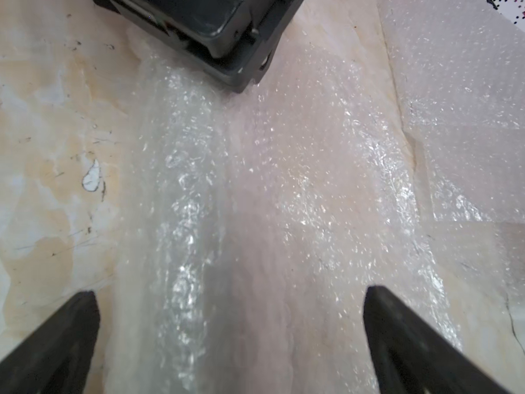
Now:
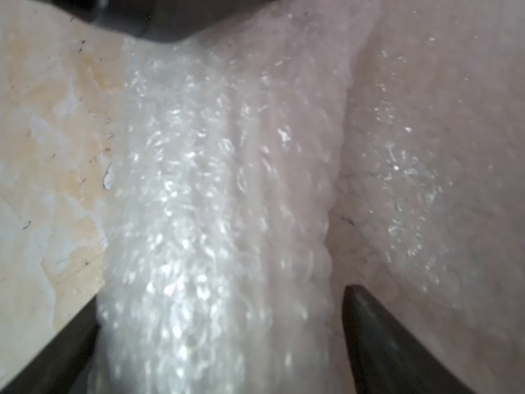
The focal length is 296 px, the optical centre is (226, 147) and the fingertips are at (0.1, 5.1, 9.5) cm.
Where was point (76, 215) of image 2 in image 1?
[47, 205]
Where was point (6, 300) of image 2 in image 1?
out of view
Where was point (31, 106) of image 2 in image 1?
[5, 78]
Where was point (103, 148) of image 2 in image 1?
[86, 149]
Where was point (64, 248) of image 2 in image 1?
[27, 234]
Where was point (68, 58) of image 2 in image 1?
[59, 50]
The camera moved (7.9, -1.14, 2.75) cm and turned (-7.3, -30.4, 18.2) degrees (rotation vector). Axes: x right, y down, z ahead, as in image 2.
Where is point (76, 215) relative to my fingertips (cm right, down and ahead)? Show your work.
In image 1: (47, 205)
Lens distortion: small
Without the rotation = (47, 205) rotated by (7.3, 30.4, -18.2) degrees = (238, 183)
Disparity in x = 238 - 76 = 162 px
Pixels from centre = 238 - 226 = 12 px
Depth = (focal length * move right - pixels from centre * move ahead) / disparity = (296 * 7.9 - 12 * 2.75) / 162 = (2338.4 - 33) / 162 = 2305.4 / 162 = 14.2 cm
Right of the camera ~ -7.2 cm
Down from the camera ~ 3.1 cm
From the fingertips = (right, down, depth) - fingertips = (-7.2, 3.1, 14.2) - (0.1, 5.1, 9.5) = (-7.3, -2.0, 4.7) cm
Would closing now pinch that exact spot? no
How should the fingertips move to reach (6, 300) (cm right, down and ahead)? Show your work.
In image 1: out of view, so can't triangulate
Depth by eye ~ 13.5 cm
Right of the camera ~ -10.1 cm
Down from the camera ~ 6.5 cm
From the fingertips = (right, down, depth) - fingertips = (-10.1, 6.5, 13.5) - (0.1, 5.1, 9.5) = (-10.2, 1.4, 4.0) cm
Would closing now pinch that exact spot? no
